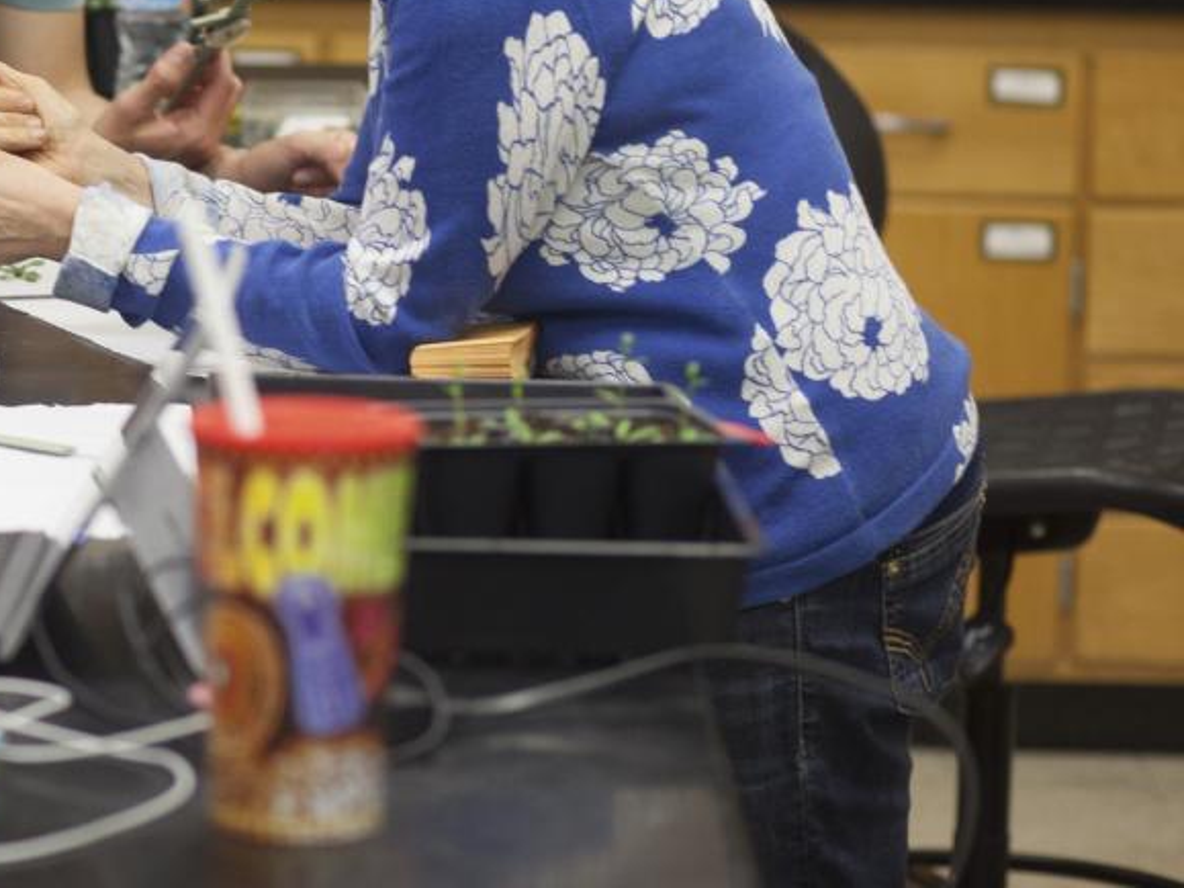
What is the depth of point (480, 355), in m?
3.991
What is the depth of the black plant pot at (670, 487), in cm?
358.9
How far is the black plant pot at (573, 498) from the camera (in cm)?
359.6
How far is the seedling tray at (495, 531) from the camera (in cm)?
355.2
